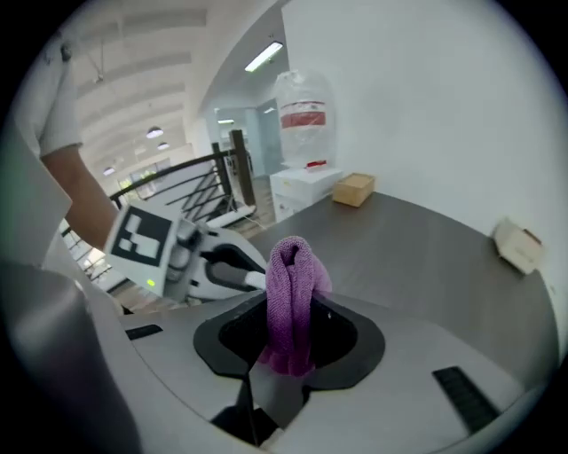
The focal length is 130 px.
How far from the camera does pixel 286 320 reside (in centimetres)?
8.1

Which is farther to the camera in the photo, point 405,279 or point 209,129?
point 209,129

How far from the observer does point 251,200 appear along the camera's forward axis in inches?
81.58

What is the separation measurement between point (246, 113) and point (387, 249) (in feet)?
14.625

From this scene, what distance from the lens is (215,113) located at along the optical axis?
8.210 feet

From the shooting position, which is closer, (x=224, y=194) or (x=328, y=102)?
(x=328, y=102)

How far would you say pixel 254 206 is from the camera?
2111mm

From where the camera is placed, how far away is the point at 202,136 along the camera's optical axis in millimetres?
2719

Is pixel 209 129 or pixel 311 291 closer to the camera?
pixel 311 291

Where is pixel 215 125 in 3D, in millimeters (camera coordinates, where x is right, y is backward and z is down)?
(-1842, -2651, -2474)

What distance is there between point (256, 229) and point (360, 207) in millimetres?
1480

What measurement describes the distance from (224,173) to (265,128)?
8.228 ft

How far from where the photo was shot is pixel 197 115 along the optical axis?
2.393m

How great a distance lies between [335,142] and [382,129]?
0.228 metres

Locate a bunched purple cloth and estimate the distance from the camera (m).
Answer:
(292, 285), 0.091 m

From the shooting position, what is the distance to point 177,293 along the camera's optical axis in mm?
111

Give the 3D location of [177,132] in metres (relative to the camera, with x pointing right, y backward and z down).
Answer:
(-3.582, -3.070, -2.966)

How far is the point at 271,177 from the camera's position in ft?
2.282
